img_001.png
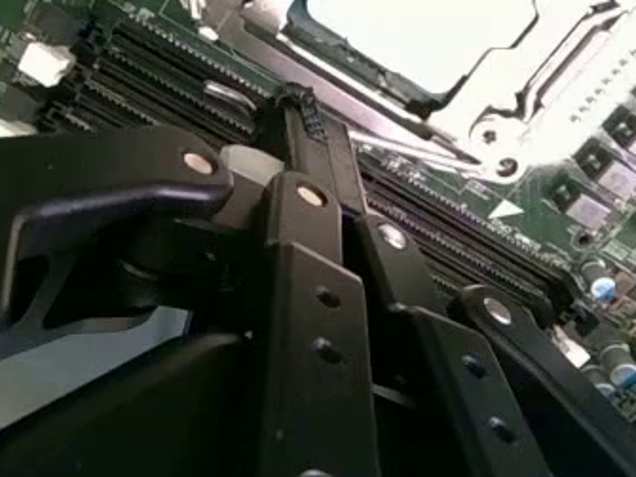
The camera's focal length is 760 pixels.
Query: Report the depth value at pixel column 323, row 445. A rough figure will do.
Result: about 73 millimetres
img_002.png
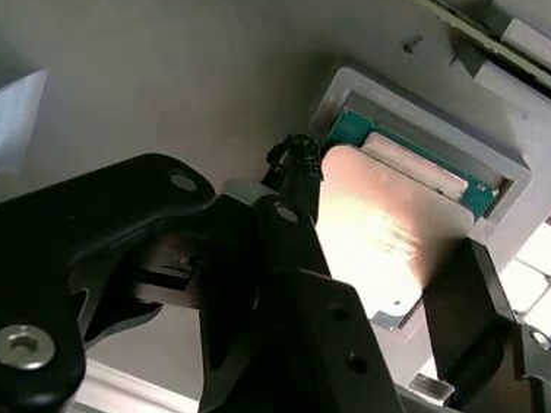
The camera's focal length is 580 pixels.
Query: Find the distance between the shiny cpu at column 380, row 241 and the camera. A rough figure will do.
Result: about 152 millimetres
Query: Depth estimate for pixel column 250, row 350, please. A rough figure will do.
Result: about 98 millimetres
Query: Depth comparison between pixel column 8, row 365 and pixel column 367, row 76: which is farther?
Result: pixel column 367, row 76
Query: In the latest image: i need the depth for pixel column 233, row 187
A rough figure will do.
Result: about 127 millimetres
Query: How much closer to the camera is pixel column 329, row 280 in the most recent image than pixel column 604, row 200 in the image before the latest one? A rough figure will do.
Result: 98 millimetres
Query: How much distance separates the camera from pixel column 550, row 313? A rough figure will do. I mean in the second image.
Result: about 184 millimetres
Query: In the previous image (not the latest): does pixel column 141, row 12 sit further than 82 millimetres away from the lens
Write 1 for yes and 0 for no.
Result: 1
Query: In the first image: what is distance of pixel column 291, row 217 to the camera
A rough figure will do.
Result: about 113 millimetres
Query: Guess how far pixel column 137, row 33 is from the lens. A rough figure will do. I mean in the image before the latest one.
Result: about 162 millimetres
